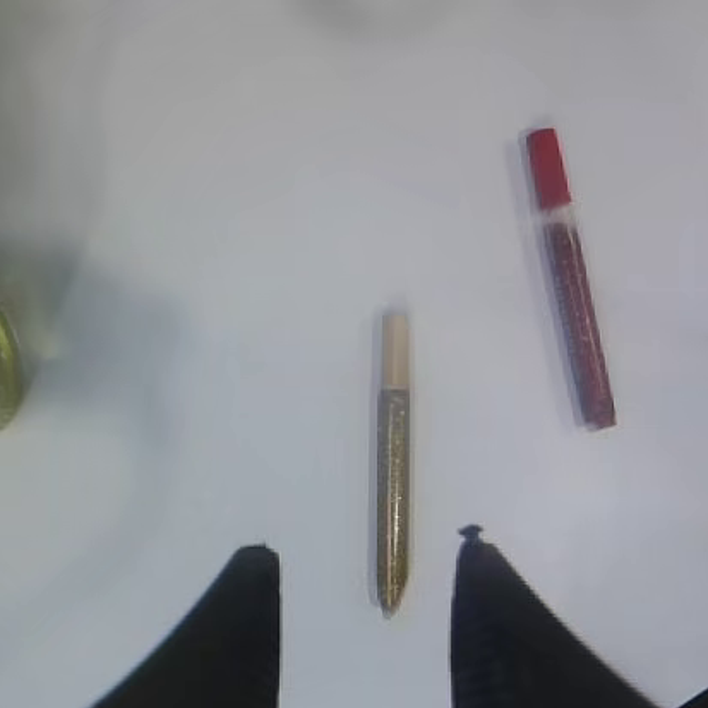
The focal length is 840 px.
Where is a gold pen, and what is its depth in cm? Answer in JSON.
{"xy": [393, 407], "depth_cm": 35.8}
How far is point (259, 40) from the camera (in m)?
0.361
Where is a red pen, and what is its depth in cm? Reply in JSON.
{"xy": [546, 158], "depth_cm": 35.8}
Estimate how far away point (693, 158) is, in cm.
37.1
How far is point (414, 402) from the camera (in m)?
0.370
